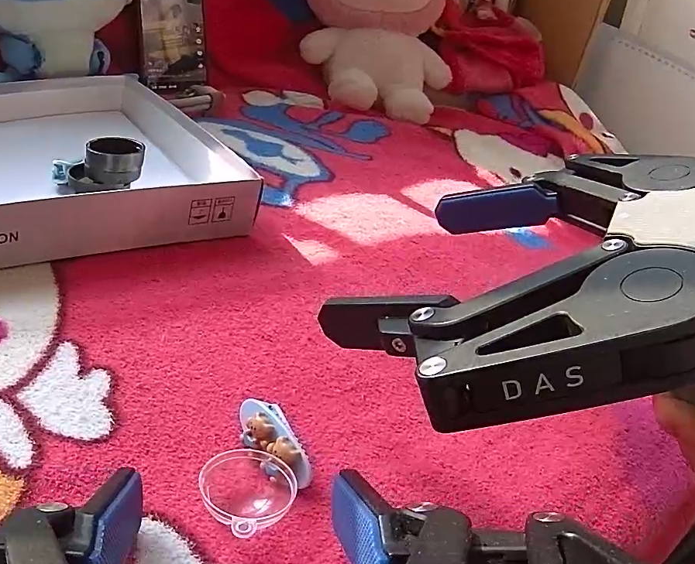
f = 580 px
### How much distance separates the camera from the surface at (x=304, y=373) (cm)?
24.1 cm from the camera.

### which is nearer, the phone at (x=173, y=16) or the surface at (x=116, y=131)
The surface at (x=116, y=131) is nearer the lens.

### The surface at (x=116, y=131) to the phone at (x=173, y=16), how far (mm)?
approx 202 mm

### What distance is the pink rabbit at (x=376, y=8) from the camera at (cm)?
Estimated at 59.7 cm.

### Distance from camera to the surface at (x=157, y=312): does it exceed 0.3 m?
No

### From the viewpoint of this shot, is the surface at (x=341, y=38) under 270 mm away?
No

